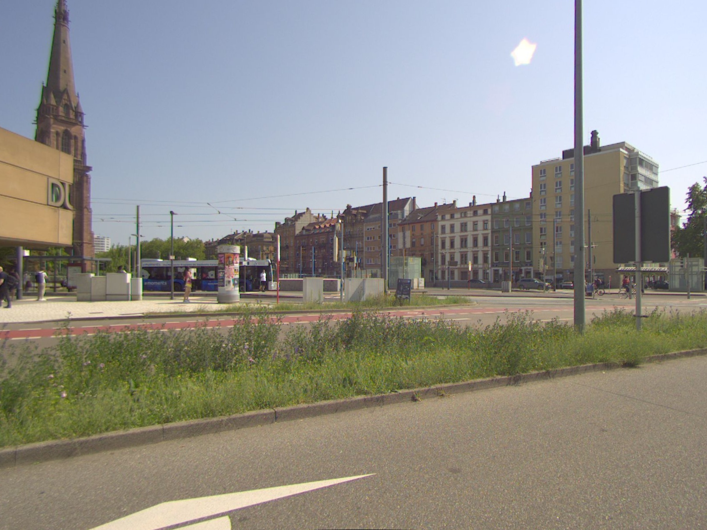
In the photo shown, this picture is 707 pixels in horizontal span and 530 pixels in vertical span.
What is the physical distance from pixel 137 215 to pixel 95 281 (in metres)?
14.8

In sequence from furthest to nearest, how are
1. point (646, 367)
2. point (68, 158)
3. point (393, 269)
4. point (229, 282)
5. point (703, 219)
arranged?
1. point (703, 219)
2. point (393, 269)
3. point (68, 158)
4. point (229, 282)
5. point (646, 367)

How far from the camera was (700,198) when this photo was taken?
7091cm

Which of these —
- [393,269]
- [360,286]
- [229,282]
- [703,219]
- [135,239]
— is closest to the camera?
[360,286]

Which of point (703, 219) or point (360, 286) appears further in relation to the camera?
point (703, 219)

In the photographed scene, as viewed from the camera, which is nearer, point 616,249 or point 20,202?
point 616,249

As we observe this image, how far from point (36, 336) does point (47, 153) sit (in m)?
16.3

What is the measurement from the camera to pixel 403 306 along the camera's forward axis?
18666 mm

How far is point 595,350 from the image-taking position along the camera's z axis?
684 cm

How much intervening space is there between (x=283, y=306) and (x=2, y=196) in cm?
1378

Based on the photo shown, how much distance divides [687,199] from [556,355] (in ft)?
281

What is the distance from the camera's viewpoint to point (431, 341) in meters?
6.46

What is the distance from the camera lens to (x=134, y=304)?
20.2m

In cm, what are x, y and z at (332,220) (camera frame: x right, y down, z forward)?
(-119, -252, 2559)

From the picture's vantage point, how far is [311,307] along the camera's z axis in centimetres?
1740

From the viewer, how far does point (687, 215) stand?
7030 cm

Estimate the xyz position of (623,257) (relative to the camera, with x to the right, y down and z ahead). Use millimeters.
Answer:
(6343, -158, 10021)

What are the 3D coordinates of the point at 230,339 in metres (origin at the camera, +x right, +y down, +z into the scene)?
(-1.60, 0.94, 5.74)

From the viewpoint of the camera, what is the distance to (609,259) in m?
10.2

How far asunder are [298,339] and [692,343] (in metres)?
7.39

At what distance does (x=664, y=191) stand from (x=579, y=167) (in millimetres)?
2350

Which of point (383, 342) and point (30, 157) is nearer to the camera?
point (383, 342)

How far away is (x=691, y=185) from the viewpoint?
72.5m
